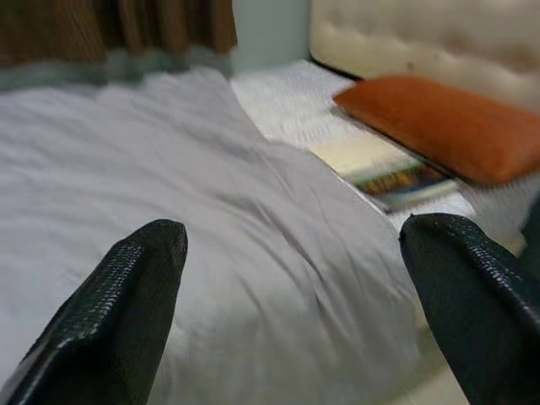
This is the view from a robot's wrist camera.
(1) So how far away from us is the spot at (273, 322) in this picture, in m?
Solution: roughly 0.462 meters
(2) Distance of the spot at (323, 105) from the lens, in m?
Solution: roughly 0.999 meters
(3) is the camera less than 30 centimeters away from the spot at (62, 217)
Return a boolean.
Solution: false
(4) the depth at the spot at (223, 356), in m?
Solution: roughly 0.429 meters
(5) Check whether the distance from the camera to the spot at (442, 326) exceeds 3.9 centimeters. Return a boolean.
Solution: true
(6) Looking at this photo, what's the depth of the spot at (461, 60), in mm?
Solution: roughly 839 millimeters
